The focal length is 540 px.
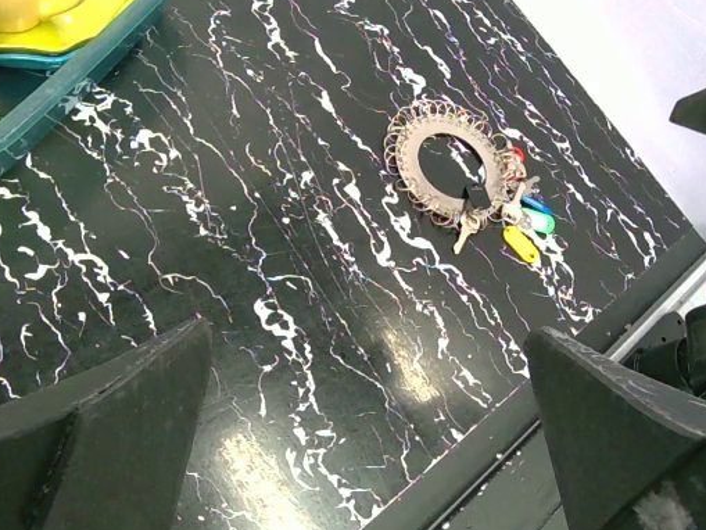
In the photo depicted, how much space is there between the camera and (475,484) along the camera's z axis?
18.56 inches

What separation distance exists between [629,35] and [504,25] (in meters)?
0.170

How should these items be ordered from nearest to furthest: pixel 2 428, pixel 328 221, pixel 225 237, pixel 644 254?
1. pixel 2 428
2. pixel 225 237
3. pixel 328 221
4. pixel 644 254

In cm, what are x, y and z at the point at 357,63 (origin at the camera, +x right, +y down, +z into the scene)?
(0.5, -23.2, 62.1)

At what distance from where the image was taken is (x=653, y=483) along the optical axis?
0.078 metres

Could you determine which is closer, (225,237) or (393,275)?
(225,237)

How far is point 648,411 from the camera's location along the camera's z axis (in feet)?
0.266

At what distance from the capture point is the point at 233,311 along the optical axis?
461 mm

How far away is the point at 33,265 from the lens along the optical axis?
16.71 inches

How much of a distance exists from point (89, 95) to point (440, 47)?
0.413 metres

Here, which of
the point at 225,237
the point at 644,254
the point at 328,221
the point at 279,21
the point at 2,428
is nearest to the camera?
the point at 2,428

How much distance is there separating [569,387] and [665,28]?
751 millimetres

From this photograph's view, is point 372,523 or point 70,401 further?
point 372,523

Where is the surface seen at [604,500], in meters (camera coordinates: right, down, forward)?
(0.046, 0.043, 0.096)

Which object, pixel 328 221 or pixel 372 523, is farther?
pixel 328 221

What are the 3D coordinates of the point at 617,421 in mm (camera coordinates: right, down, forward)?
(45, 27, 90)

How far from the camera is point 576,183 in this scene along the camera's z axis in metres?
0.665

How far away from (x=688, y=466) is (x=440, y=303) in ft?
1.523

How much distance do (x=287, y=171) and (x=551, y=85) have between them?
1.369ft

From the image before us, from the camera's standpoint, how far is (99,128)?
48.6 cm

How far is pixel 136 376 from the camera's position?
10.4 cm

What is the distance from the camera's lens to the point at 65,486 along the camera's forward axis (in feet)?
0.271
